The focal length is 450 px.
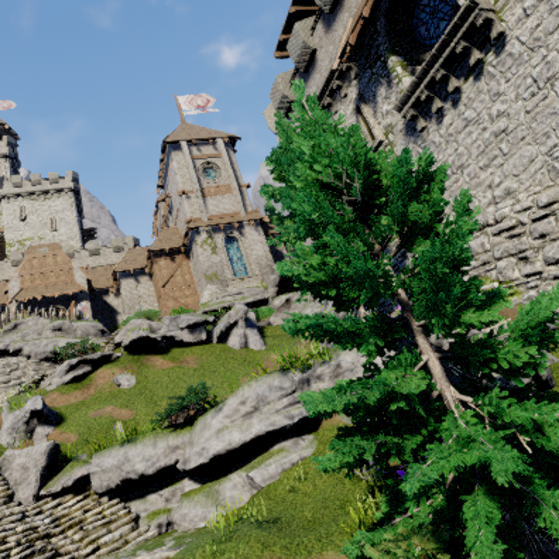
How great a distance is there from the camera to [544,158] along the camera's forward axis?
13.2m

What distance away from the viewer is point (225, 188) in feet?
128

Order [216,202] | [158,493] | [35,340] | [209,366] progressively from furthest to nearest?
[216,202], [35,340], [209,366], [158,493]

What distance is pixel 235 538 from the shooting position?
747 centimetres

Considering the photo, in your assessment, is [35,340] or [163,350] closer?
[163,350]

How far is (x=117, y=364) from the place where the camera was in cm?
2170

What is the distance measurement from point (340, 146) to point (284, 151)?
11.0 m

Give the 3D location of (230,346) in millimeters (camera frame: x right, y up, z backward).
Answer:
(-2770, -3648, -24503)

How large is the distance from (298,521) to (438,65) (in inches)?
545

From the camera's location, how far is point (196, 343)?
24449 mm

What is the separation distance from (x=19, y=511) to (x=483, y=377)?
41.8 feet

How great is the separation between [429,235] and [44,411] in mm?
16332

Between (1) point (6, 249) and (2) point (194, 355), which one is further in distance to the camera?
(1) point (6, 249)

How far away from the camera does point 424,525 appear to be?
562cm

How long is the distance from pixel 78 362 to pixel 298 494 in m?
15.0

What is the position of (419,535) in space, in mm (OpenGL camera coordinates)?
(1566, -2944, -5509)

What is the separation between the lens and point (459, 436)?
5.71m

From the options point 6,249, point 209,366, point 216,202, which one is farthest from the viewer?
point 6,249

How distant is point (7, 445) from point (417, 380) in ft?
52.3

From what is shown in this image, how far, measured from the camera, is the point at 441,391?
6.55 metres

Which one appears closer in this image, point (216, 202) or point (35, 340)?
point (35, 340)

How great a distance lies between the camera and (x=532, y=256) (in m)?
13.2

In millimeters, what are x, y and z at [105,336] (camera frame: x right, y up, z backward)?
(-11905, -3886, -29326)
